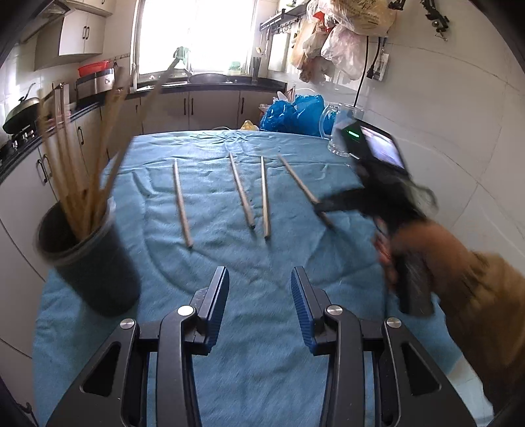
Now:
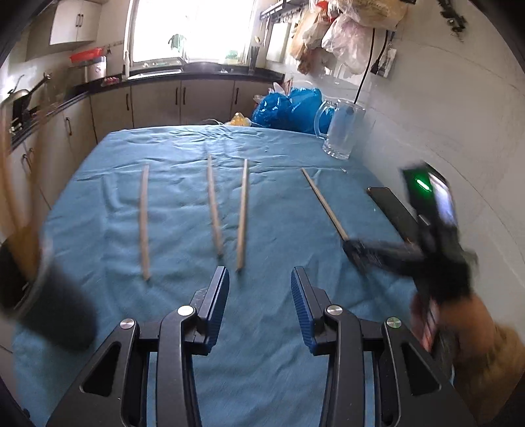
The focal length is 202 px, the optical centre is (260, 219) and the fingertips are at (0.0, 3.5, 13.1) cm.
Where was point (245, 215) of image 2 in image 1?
[266, 199]
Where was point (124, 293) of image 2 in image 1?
[168, 258]
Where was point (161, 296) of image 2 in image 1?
[204, 258]
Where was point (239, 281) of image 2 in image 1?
[268, 245]
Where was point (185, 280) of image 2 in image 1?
[224, 246]
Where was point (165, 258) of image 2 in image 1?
[204, 231]
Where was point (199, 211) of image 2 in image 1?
[229, 195]
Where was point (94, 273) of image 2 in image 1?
[135, 246]
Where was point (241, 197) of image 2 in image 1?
[262, 186]
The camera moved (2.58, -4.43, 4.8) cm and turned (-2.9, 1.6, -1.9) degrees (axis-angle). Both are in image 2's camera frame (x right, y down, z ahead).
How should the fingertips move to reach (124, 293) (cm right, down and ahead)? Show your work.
Same point in image 1: (168, 258)
Lens distortion: too large to triangulate
Estimated depth ≈ 16.3 cm
Right of the camera ≈ -14.0 cm
Down from the camera ≈ 7.5 cm
Offset = (right, down, depth) − fingertips = (-14.0, 7.5, 16.3) − (0.0, 3.5, 13.1) = (-14.0, 4.0, 3.2) cm
Between the fingers? no
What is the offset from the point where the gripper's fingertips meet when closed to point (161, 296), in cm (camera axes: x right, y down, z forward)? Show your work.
Same point in image 1: (204, 258)
Lens distortion: too large to triangulate
Estimated depth ≈ 17.3 cm
Right of the camera ≈ -9.8 cm
Down from the camera ≈ 7.6 cm
Offset = (right, down, depth) − fingertips = (-9.8, 7.6, 17.3) − (0.0, 3.5, 13.1) = (-9.8, 4.1, 4.2) cm
Between the fingers? no
